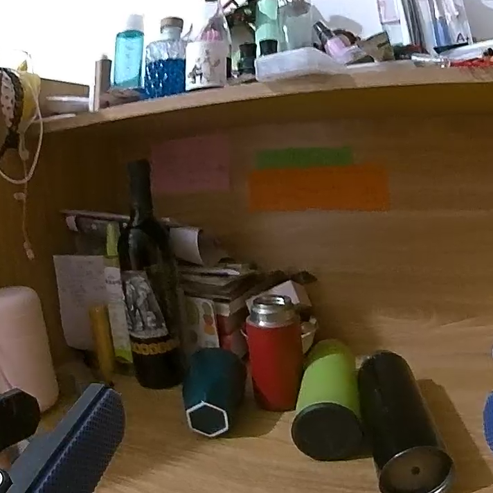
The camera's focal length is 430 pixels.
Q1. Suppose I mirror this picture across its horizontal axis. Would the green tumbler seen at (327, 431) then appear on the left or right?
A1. right

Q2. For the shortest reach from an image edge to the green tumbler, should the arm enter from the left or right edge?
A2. right

